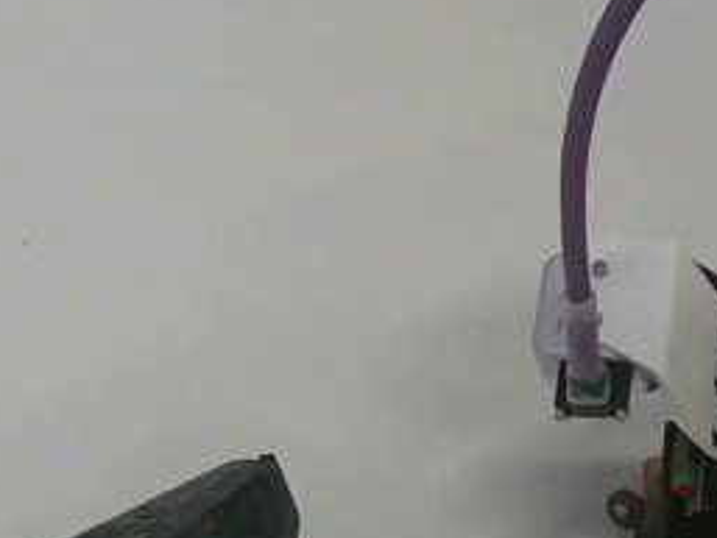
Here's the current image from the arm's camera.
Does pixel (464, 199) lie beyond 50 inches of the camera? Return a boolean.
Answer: False
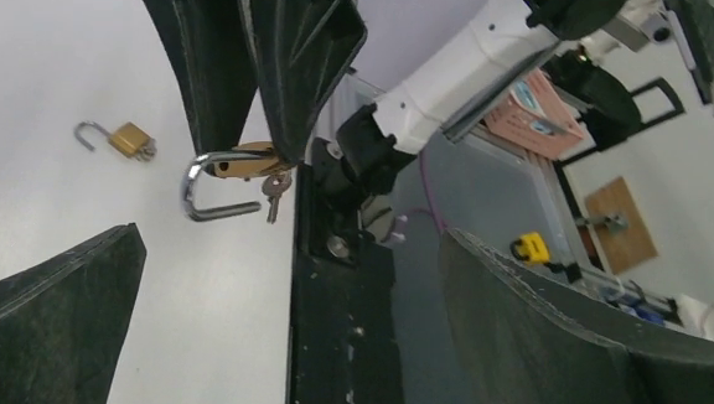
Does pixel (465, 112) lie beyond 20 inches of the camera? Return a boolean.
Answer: True
